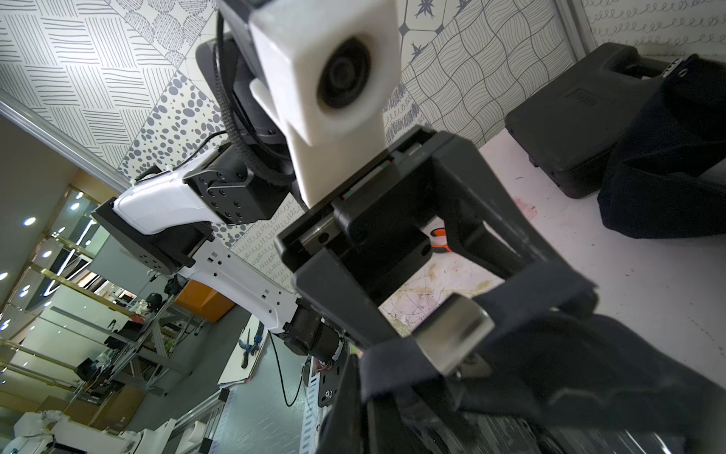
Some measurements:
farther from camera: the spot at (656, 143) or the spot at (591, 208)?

The spot at (591, 208)

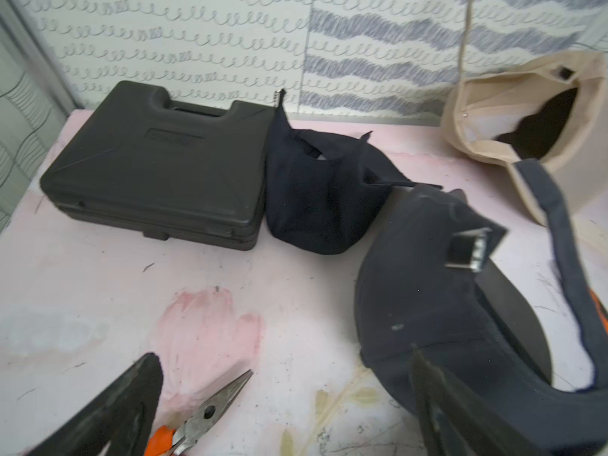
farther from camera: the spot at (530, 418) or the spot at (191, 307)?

The spot at (191, 307)

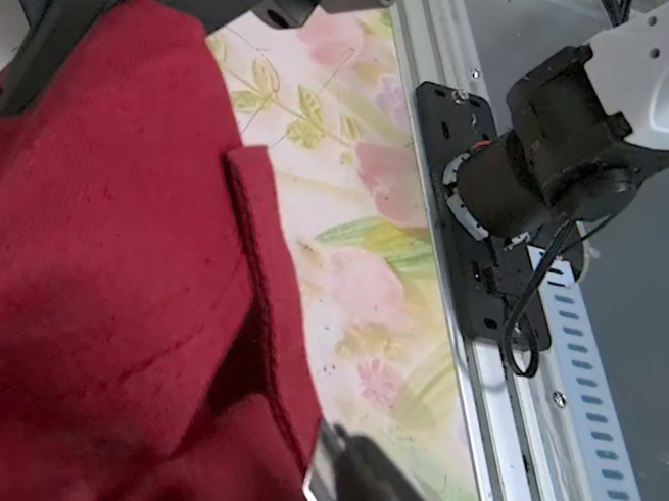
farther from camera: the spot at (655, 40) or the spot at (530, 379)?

The spot at (530, 379)

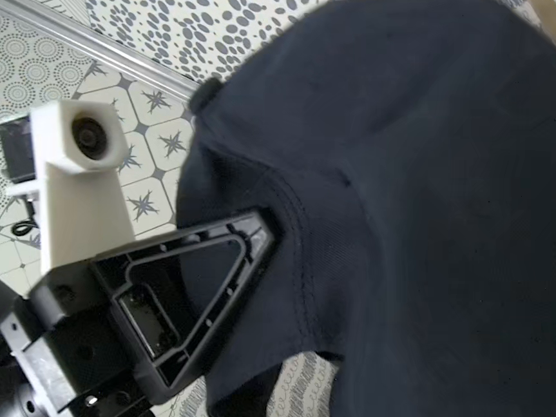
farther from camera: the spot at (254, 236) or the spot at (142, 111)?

The spot at (142, 111)

